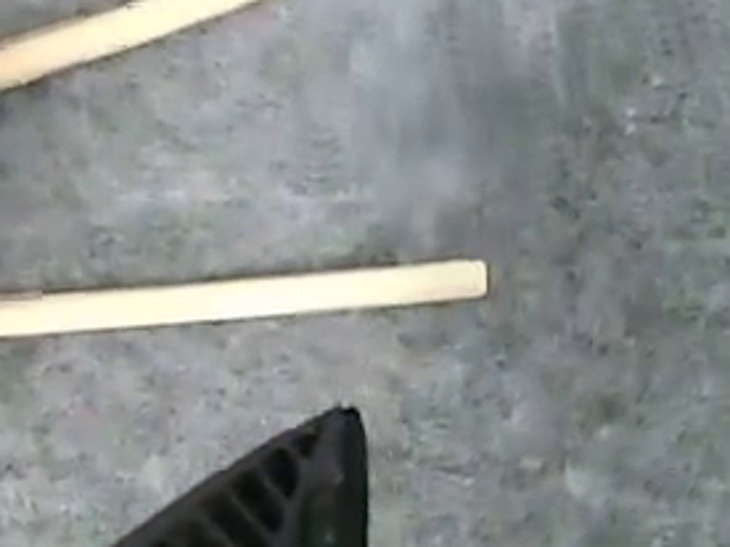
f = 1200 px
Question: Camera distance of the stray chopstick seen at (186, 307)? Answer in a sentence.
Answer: The stray chopstick seen at (186, 307) lies at roughly 174 mm from the camera.

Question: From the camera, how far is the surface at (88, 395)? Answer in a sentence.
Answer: In this image, the depth of the surface at (88, 395) is roughly 177 mm.

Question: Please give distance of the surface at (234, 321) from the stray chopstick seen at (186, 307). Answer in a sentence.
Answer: Taking depth into account, the surface at (234, 321) and the stray chopstick seen at (186, 307) are 7 mm apart.

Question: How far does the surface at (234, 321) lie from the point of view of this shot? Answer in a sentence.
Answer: From the viewpoint of this photo, the surface at (234, 321) is 175 mm away.

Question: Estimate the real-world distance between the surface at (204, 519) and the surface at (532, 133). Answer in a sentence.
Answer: Going straight from the surface at (204, 519) to the surface at (532, 133) covers 82 mm.

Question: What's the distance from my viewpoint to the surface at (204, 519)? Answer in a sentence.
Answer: The estimated depth of the surface at (204, 519) from the camera is 112 mm.

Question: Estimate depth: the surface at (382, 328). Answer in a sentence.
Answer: Looking through the camera, the surface at (382, 328) is about 173 mm away.

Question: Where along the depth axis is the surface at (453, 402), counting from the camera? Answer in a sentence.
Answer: The camera is separated from the surface at (453, 402) by 173 mm.

